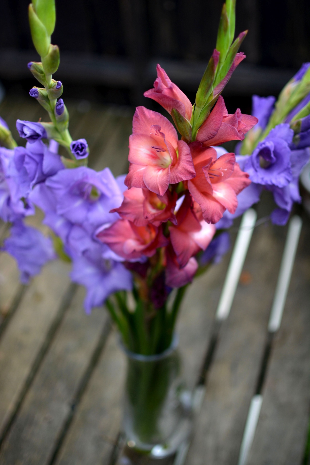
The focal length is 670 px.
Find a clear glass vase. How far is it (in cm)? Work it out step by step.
Pixel: (156, 403)
Edge pixels: (155, 355), (158, 457)
Span in the image = √((158 − 155)² + (457 − 355)²) = 102 px
True span ≈ 16.6 cm
Distance from the camera = focal length × true span ÷ span in the image = 670 × 16.6 ÷ 102 = 109.0 cm
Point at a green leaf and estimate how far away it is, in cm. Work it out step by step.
Pixel: (207, 81)
Edge pixels: (196, 110), (217, 50)
Span in the image = √((217 − 196)² + (110 − 50)²) = 64 px
True span ≈ 6.1 cm
Distance from the camera = focal length × true span ÷ span in the image = 670 × 6.1 ÷ 64 = 63.9 cm
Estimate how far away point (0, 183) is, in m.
0.803
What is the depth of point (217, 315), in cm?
132.5
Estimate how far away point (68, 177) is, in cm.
75.8
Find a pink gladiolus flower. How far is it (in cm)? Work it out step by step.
Pixel: (156, 154)
Edge pixels: (143, 106), (165, 191)
Span in the image = √((165 − 143)² + (191 − 106)²) = 88 px
True span ≈ 8.7 cm
Distance from the camera = focal length × true span ÷ span in the image = 670 × 8.7 ÷ 88 = 66.2 cm
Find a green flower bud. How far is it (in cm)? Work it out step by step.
Pixel: (38, 33)
Edge pixels: (30, 3), (45, 55)
Span in the image = √((45 − 30)² + (55 − 3)²) = 54 px
True span ≈ 5.4 cm
Distance from the camera = focal length × true span ÷ span in the image = 670 × 5.4 ÷ 54 = 67.0 cm
